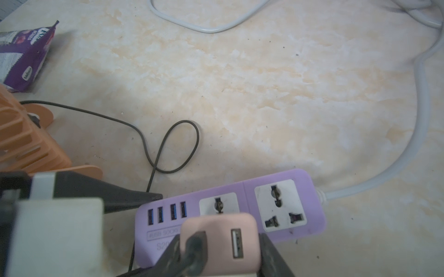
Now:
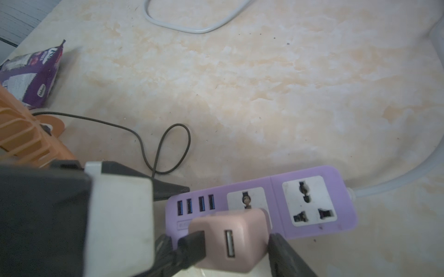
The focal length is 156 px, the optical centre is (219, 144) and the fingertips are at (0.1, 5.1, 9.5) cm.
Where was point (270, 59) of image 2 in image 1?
[279, 68]
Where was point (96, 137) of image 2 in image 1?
[88, 131]
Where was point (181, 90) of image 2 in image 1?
[185, 89]
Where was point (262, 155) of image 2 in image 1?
[268, 165]
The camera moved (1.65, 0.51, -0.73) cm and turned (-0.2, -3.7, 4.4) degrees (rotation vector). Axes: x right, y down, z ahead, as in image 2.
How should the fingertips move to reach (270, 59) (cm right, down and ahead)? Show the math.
Match in image 1: (279, 68)
Lens distortion: small
Without the rotation = (279, 68) rotated by (0.2, 3.7, -4.4) degrees = (285, 60)
Shift in x = 285 − 270 = 15 px
Pixels from centre = 285 − 219 = 66 px
Depth = (focal length × move right − pixels from centre × move ahead) ÷ shift = (156 × 1.65 − 66 × (-0.73)) ÷ 15 = (257.4 − (-48.18)) ÷ 15 = 305.58 ÷ 15 = 20.4 cm
Right of the camera ≈ 6.7 cm
Down from the camera ≈ -10.5 cm
From the fingertips = (right, down, depth) − fingertips = (6.7, -10.5, 20.4) − (0.1, 5.1, 9.5) = (6.6, -15.6, 10.9) cm
Between the fingers? no
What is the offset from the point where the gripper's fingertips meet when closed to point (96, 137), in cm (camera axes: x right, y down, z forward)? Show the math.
Match in image 1: (88, 131)
Lens distortion: small
Without the rotation = (88, 131) rotated by (0.2, 3.7, -4.4) degrees = (104, 140)
Shift in x = 104 − 96 = 8 px, too small to triangulate
Depth by eye ≈ 22.1 cm
Right of the camera ≈ -17.6 cm
Down from the camera ≈ -0.9 cm
From the fingertips = (right, down, depth) − fingertips = (-17.6, -0.9, 22.1) − (0.1, 5.1, 9.5) = (-17.7, -6.0, 12.6) cm
Between the fingers? no
